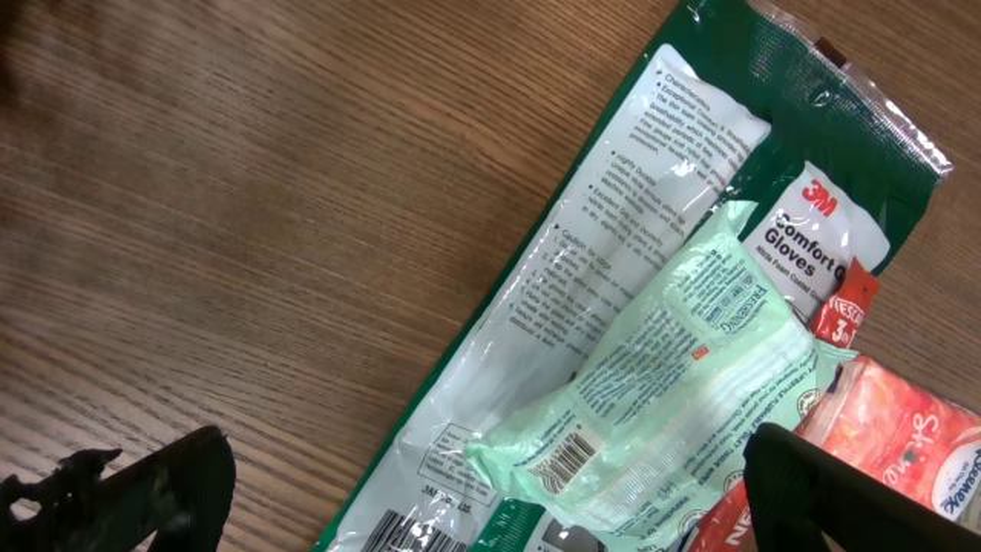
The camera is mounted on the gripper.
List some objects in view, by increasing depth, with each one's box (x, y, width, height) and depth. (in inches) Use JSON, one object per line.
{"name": "green wet wipes pack", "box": [464, 201, 390, 349], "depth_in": 6.4}
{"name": "green glove package", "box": [314, 0, 636, 552], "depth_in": 6.5}
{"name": "red stick packet", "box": [688, 259, 192, 293], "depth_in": 7.8}

